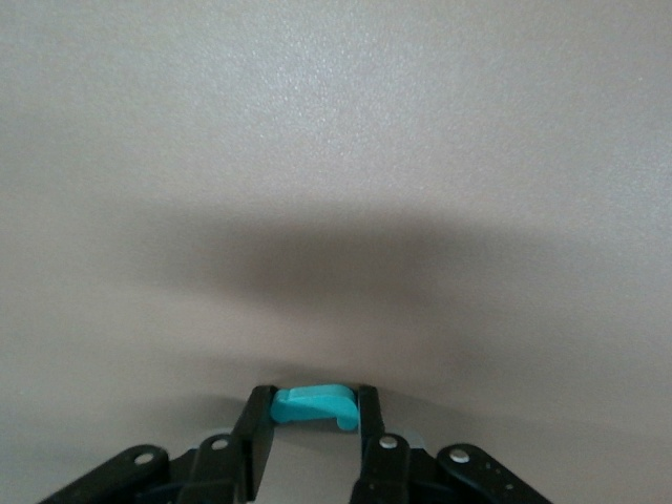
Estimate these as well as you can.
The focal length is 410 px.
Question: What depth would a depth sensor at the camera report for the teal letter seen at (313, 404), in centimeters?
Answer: ~14.9 cm.

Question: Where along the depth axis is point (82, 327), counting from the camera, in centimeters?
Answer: ~15.1 cm.

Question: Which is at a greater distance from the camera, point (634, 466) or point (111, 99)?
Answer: Point (634, 466).

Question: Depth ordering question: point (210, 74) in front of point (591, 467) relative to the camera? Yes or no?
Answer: Yes.

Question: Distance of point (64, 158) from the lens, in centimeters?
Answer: ~13.9 cm.

